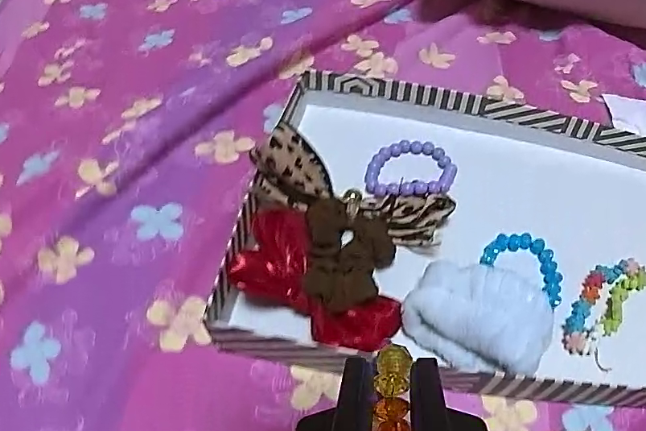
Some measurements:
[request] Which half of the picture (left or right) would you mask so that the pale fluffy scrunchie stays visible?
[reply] left
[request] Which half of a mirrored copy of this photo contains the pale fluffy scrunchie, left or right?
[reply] left
